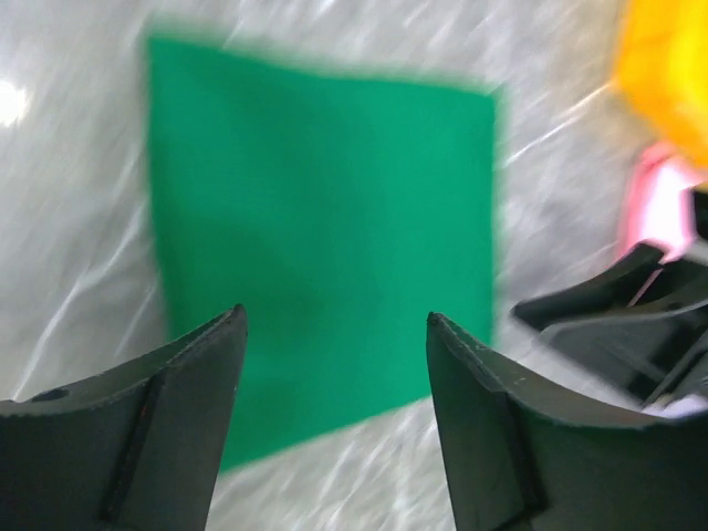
<question>Is the green cloth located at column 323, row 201 to the gripper's left or to its right?
a. right
b. left</question>
<answer>b</answer>
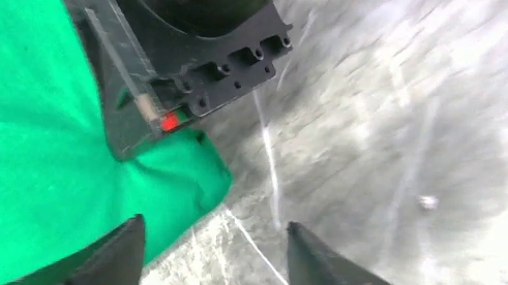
<question>Is the green cloth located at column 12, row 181 to the gripper's left or to its right?
a. left
b. right</question>
<answer>a</answer>
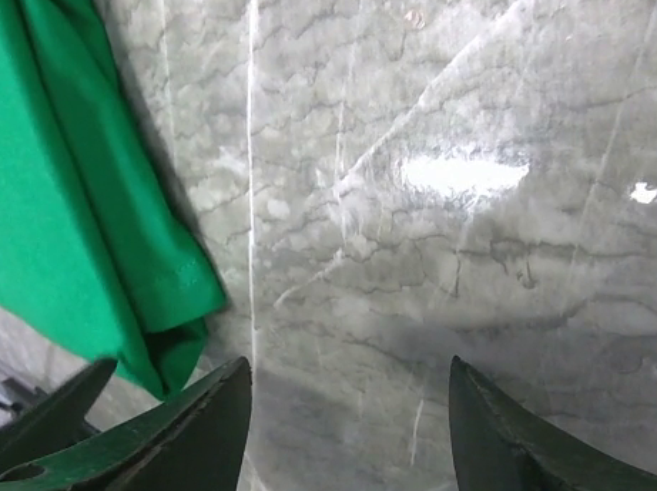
<question>Is the green cloth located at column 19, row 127 to the gripper's left or to its right?
a. left
b. right</question>
<answer>a</answer>
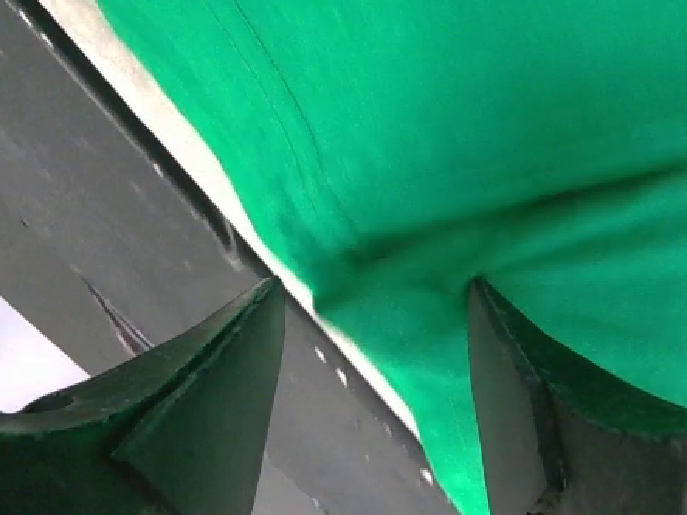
<question>Is the green cloth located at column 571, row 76 to the gripper's left or to its right?
a. right
b. left</question>
<answer>a</answer>
